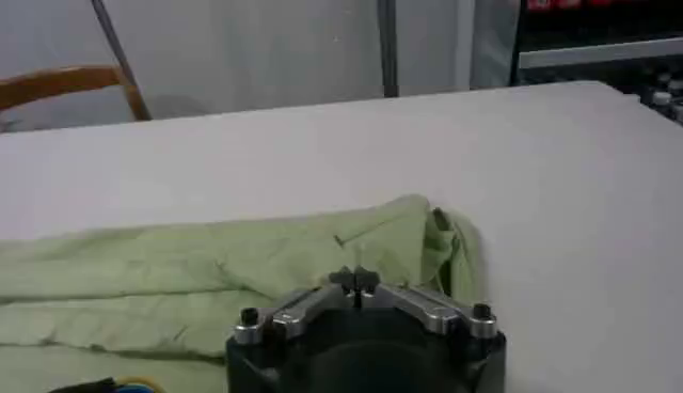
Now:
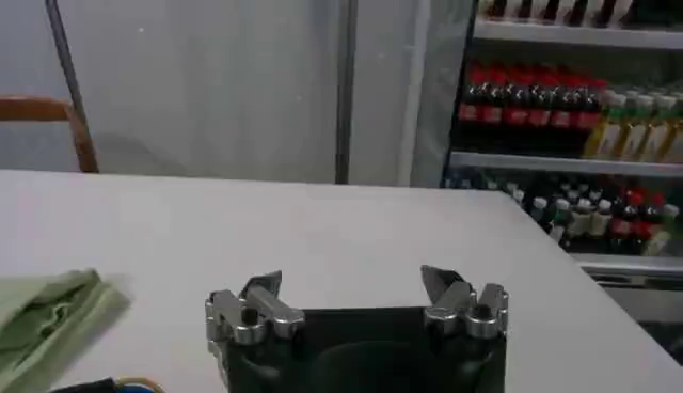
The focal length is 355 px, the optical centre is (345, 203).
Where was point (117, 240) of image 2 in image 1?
[178, 177]
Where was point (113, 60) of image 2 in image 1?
[148, 16]
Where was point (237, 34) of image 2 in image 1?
out of view
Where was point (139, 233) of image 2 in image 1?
[197, 168]
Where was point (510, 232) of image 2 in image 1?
[612, 120]
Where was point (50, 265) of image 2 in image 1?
[120, 205]
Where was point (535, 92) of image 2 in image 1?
out of view
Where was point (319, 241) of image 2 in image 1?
[384, 155]
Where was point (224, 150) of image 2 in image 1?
[269, 94]
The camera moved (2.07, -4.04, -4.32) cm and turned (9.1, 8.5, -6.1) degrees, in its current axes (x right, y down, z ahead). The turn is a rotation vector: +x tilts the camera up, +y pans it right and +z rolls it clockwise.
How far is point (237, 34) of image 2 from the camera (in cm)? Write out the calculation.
Match in image 1: out of view, so can't triangulate
Depth ≈ 148.6 cm
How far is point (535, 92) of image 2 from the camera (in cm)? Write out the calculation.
Match in image 1: out of view, so can't triangulate
Depth ≈ 99.9 cm
